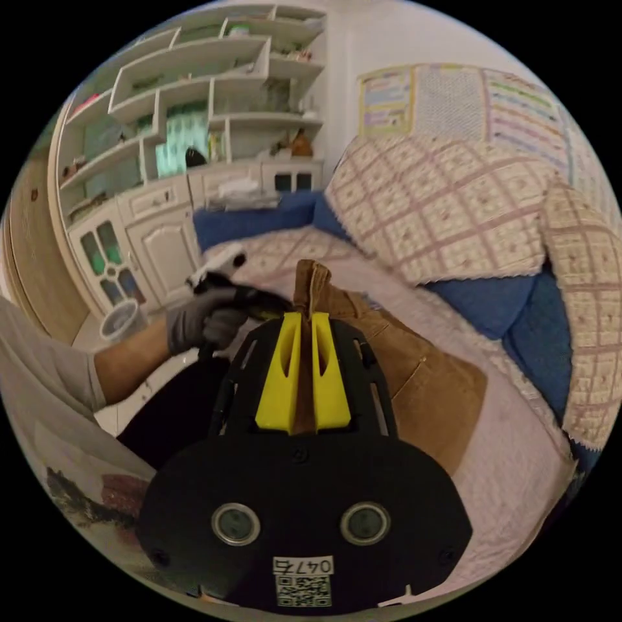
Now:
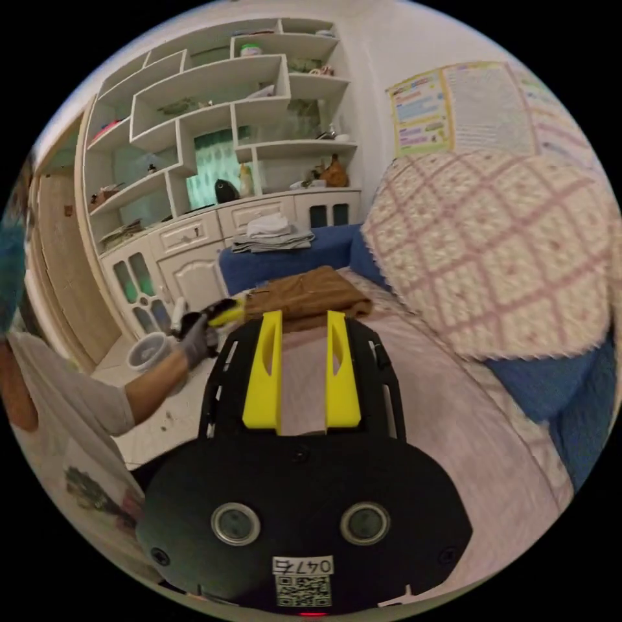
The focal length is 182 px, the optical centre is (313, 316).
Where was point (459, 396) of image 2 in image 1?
[411, 308]
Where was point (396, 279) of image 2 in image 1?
[355, 230]
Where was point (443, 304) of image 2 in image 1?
[393, 244]
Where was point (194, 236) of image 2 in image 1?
[163, 200]
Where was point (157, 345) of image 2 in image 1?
[128, 314]
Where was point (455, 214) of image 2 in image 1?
[402, 179]
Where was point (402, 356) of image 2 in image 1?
[362, 282]
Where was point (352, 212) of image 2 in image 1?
[315, 179]
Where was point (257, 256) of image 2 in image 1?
[230, 215]
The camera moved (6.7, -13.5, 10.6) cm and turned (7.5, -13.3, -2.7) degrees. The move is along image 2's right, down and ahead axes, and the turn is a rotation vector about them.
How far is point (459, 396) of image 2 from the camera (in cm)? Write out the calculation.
Same point in image 1: (411, 308)
Lens distortion: too large to triangulate
Depth by eye ≈ 32.2 cm
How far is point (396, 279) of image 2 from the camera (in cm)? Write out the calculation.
Same point in image 1: (355, 230)
Lens distortion: too large to triangulate
Depth by eye ≈ 59.8 cm
